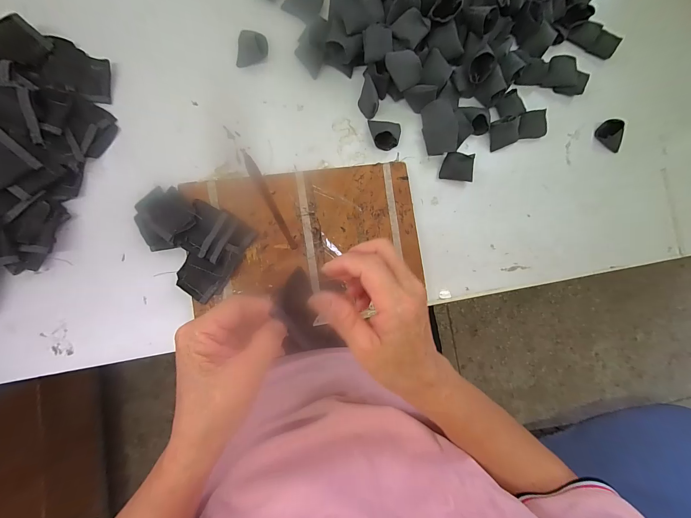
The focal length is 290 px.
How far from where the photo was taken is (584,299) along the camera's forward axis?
4.030 feet

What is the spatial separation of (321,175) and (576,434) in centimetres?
128.3

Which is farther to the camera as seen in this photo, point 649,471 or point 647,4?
point 649,471

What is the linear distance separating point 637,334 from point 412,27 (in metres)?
1.546

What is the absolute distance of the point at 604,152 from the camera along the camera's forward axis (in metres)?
0.420

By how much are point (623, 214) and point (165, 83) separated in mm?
639

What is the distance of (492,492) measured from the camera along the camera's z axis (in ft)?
0.676

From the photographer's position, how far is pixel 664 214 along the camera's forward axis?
0.429m

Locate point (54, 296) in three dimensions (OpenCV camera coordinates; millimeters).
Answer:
(-320, 41, 321)

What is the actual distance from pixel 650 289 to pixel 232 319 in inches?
65.24

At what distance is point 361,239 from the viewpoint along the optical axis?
1.169 feet

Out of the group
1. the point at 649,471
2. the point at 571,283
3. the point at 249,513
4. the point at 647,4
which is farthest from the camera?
the point at 571,283

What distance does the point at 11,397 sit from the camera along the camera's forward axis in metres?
0.623

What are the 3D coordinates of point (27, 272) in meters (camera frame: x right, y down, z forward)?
(-0.344, 0.014, 0.316)

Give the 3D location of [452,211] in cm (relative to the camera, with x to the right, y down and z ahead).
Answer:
(14.2, -6.3, 38.8)

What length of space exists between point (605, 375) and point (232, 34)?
1674 mm

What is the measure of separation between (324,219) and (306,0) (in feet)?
0.945

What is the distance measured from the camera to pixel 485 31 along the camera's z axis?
0.361 metres

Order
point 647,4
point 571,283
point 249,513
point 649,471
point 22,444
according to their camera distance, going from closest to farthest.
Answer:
point 249,513 < point 647,4 < point 22,444 < point 649,471 < point 571,283

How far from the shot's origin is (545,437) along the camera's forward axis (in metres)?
1.080

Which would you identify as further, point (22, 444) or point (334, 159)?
point (22, 444)

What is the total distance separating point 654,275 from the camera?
1186 mm

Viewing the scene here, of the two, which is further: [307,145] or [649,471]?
[649,471]
